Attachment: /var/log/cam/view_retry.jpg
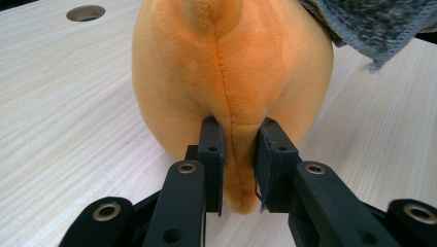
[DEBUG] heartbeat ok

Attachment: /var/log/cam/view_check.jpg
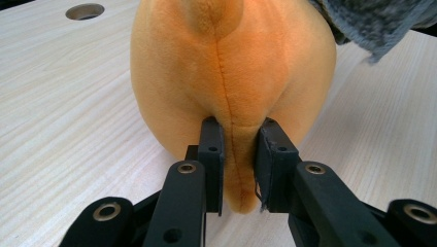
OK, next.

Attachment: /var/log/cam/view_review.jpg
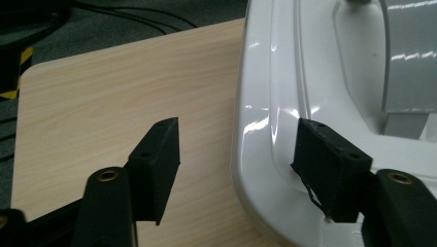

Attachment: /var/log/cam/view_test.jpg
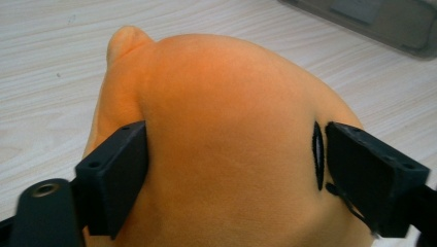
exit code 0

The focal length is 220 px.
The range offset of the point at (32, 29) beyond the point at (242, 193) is 15 centimeters.
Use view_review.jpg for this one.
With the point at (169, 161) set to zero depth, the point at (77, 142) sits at 16 centimeters.
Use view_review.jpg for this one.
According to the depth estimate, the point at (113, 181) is 6 centimeters from the camera.
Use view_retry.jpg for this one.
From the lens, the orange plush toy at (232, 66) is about 8 centimeters away.
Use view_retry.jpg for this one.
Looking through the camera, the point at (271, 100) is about 9 centimeters away.
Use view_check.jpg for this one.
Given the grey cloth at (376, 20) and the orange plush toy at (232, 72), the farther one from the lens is the grey cloth.
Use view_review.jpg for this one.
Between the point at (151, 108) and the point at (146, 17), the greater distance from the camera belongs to the point at (146, 17).
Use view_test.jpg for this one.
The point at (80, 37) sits 23 centimeters from the camera.
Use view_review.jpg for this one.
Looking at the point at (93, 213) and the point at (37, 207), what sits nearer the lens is the point at (93, 213).
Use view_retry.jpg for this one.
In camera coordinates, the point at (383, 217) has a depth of 6 centimeters.
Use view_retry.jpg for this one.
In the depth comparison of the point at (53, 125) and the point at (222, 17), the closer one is the point at (222, 17).
